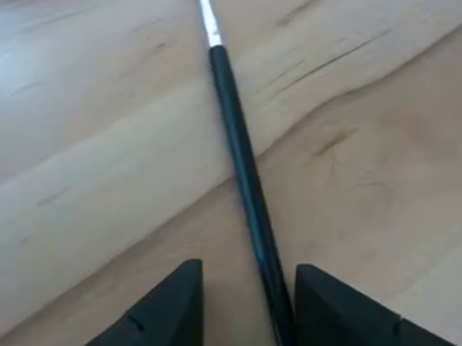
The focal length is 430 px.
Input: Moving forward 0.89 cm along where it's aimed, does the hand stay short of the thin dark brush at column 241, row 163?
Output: yes
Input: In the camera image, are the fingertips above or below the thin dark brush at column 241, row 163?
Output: below
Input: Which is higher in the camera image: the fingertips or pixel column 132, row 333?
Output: the fingertips
